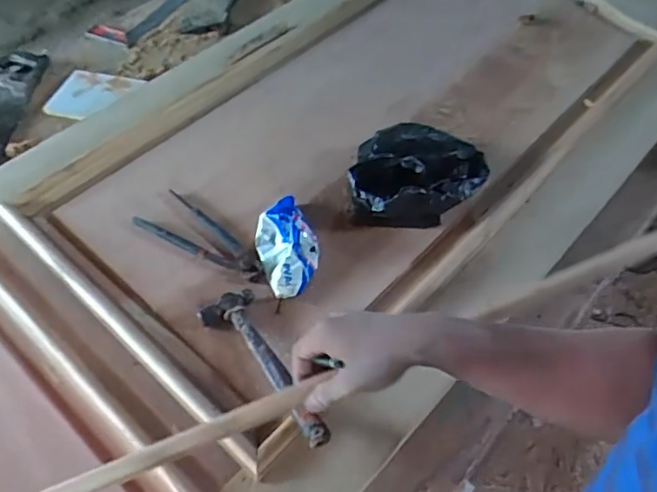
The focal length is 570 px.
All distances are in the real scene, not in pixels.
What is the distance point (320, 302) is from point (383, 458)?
22.2 centimetres

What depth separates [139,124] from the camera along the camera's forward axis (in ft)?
3.284

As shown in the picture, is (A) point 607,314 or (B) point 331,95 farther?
(A) point 607,314

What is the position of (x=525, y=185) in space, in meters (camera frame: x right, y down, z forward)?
(0.309, -0.095, 0.930)

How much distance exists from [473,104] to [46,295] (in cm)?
79.4

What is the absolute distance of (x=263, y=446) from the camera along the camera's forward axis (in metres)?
0.643

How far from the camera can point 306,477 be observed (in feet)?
2.120

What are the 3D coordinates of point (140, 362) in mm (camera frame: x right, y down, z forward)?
(-240, 148, 720)

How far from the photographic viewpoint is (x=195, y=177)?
0.925 metres

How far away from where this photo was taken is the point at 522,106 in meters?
1.093

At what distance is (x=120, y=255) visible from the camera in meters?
0.837

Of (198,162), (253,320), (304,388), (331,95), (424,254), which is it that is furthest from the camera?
(331,95)

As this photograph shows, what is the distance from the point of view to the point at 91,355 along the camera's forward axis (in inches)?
28.51

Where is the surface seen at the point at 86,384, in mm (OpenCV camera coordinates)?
(-302, 174, 700)

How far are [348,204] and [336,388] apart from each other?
0.411 meters

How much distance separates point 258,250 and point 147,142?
34.4 centimetres

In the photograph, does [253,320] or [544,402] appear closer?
[544,402]

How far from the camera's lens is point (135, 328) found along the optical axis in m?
0.757

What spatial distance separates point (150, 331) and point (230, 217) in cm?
22.3

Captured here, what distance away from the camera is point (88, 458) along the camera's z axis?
643mm

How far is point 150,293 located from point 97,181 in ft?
0.913

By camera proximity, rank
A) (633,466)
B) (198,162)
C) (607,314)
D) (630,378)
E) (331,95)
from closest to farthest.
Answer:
(633,466)
(630,378)
(198,162)
(331,95)
(607,314)

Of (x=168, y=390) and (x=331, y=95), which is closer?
(x=168, y=390)
